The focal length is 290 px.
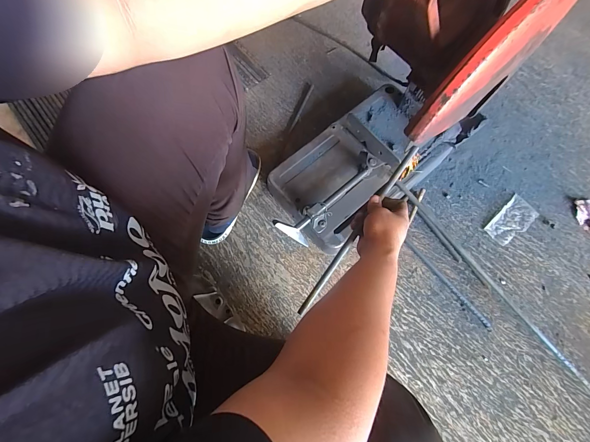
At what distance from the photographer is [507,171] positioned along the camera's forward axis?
78.2cm

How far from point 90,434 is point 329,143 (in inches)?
27.49

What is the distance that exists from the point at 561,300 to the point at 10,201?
3.176 ft

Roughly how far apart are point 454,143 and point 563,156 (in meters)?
0.358

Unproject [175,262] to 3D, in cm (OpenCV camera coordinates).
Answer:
(-17.0, 5.9, 40.5)

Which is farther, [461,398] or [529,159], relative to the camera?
[529,159]

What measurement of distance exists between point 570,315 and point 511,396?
24.2 centimetres

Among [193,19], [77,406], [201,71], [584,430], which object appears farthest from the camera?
[584,430]

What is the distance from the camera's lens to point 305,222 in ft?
2.071

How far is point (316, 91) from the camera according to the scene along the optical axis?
85.1cm

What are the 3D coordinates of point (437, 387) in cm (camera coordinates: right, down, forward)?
(31.9, 37.2, 63.8)

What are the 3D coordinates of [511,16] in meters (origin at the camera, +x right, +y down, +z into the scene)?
(0.220, -0.207, 0.290)

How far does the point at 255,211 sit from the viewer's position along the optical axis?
0.750 meters

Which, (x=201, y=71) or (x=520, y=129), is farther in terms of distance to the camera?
(x=520, y=129)

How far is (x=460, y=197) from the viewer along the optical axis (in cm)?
76.1

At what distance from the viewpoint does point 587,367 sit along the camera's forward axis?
639 millimetres

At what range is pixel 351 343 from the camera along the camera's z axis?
9.62 inches

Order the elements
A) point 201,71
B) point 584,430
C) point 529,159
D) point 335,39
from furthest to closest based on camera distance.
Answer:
1. point 335,39
2. point 529,159
3. point 584,430
4. point 201,71

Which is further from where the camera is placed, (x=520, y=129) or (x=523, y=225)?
(x=520, y=129)

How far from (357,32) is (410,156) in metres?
0.658

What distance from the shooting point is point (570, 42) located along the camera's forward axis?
882mm

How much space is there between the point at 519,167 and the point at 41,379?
1.005 meters

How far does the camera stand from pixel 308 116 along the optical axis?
2.693 ft
